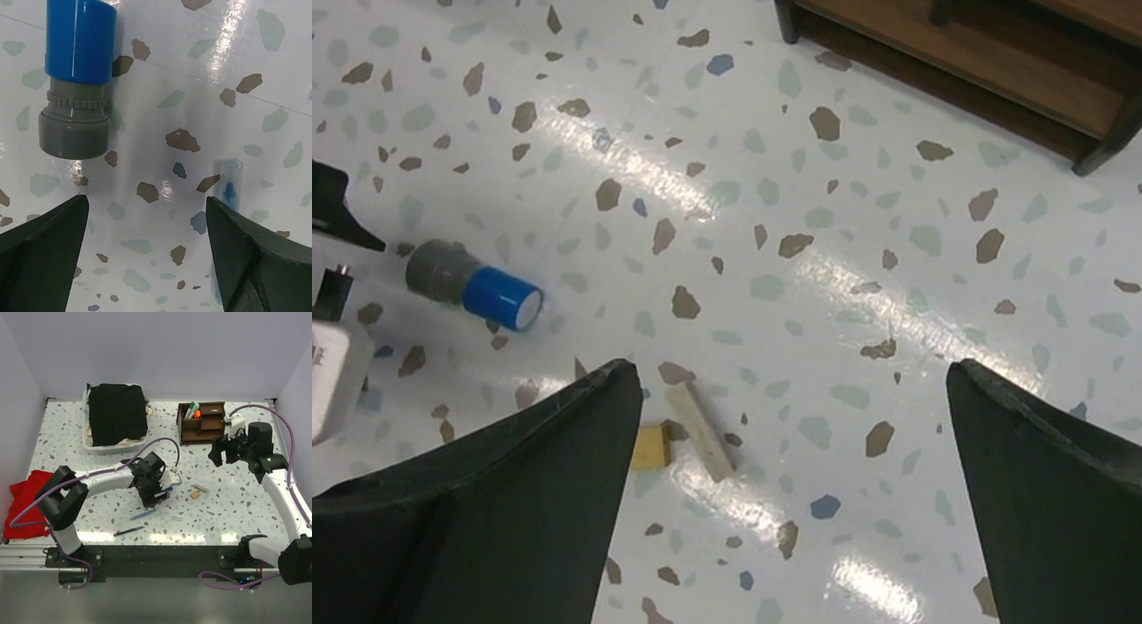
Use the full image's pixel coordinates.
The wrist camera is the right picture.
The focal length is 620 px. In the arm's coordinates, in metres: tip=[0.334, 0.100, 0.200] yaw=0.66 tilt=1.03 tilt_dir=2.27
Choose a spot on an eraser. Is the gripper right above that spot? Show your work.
Eraser: pixel (649, 449)
Spot straight below the gripper: (820, 383)
Offset right in the picture ≈ -0.089 m
Offset up in the picture ≈ -0.033 m
Picture right, in the arm's axes = (cos(yaw), sin(yaw)) = (cos(0.66), sin(0.66)) = (0.790, 0.613)
Picture up, in the arm's axes = (-sin(yaw), cos(yaw)) = (-0.613, 0.790)
Move = offset right · picture right + offset up · picture up = -0.089 · (0.790, 0.613) + (-0.033) · (-0.613, 0.790) = (-0.050, -0.081) m
Target = tip + move = (0.334, 0.100) + (-0.050, -0.081) = (0.284, 0.019) m
Distance to move = √((-0.050)² + (-0.081)²) = 0.095 m
Lined up (within 0.02 m)? 0.095 ≥ 0.02, so no
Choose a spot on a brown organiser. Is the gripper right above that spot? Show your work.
Brown organiser: pixel (973, 4)
Spot straight below the gripper: (820, 383)
Offset right in the picture ≈ 0.080 m
Offset up in the picture ≈ 0.182 m
Picture right, in the arm's axes = (cos(yaw), sin(yaw)) = (cos(0.66), sin(0.66)) = (0.790, 0.613)
Picture up, in the arm's axes = (-sin(yaw), cos(yaw)) = (-0.613, 0.790)
Move = offset right · picture right + offset up · picture up = 0.080 · (0.790, 0.613) + 0.182 · (-0.613, 0.790) = (-0.048, 0.193) m
Target = tip + move = (0.334, 0.100) + (-0.048, 0.193) = (0.286, 0.293) m
Distance to move = √((-0.048)² + 0.193²) = 0.199 m
Lined up (within 0.02 m)? 0.199 ≥ 0.02, so no
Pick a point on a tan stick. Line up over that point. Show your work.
Tan stick: pixel (701, 432)
Spot straight below the gripper: (820, 383)
Offset right in the picture ≈ -0.060 m
Offset up in the picture ≈ -0.025 m
Picture right, in the arm's axes = (cos(yaw), sin(yaw)) = (cos(0.66), sin(0.66)) = (0.790, 0.613)
Picture up, in the arm's axes = (-sin(yaw), cos(yaw)) = (-0.613, 0.790)
Move = offset right · picture right + offset up · picture up = -0.060 · (0.790, 0.613) + (-0.025) · (-0.613, 0.790) = (-0.032, -0.057) m
Target = tip + move = (0.334, 0.100) + (-0.032, -0.057) = (0.302, 0.043) m
Distance to move = √((-0.032)² + (-0.057)²) = 0.065 m
Lined up before the move (within 0.02 m)? 0.065 ≥ 0.02, so no
